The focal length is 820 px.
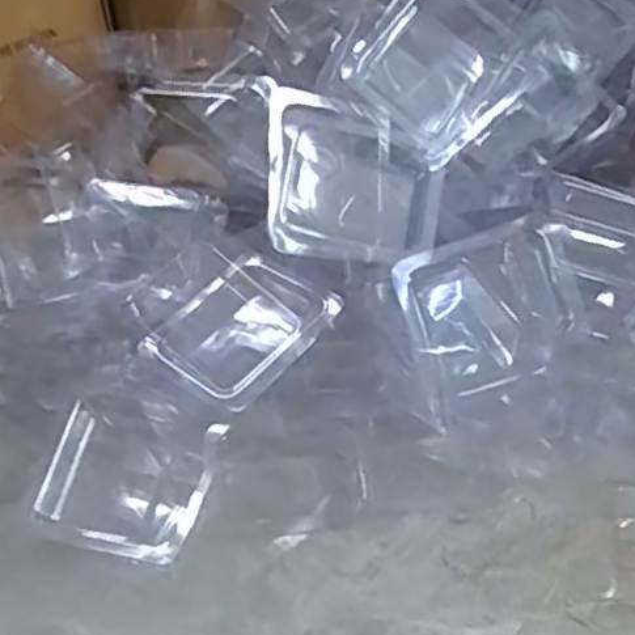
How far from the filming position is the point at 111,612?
0.41 meters

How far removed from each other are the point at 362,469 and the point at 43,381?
204mm

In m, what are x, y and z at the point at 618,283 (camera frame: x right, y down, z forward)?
(0.188, -0.021, 0.513)

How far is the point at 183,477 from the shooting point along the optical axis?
0.47m

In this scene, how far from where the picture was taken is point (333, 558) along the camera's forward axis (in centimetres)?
42.8

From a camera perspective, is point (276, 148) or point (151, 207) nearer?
point (276, 148)

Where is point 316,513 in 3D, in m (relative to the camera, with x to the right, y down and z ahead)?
(-0.001, 0.108, 0.449)

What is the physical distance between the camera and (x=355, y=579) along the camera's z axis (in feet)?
1.37

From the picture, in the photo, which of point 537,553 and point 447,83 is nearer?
point 537,553

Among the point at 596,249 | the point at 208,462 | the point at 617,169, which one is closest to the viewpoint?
the point at 208,462

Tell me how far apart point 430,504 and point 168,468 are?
0.15m

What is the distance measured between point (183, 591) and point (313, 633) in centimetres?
7.1

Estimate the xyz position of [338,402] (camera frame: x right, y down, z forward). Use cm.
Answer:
(1.3, 5.1, 49.4)

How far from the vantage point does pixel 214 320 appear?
0.47 meters

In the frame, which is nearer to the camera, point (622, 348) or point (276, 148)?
point (276, 148)

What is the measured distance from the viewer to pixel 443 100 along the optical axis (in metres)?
0.53

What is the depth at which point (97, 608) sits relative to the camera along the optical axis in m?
0.41

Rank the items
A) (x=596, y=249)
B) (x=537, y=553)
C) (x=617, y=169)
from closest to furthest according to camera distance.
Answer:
1. (x=537, y=553)
2. (x=596, y=249)
3. (x=617, y=169)

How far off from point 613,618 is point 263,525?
0.601 ft

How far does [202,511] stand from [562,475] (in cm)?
20.3

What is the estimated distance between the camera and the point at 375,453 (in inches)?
18.72

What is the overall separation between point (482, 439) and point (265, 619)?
165 millimetres

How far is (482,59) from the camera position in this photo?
532 millimetres
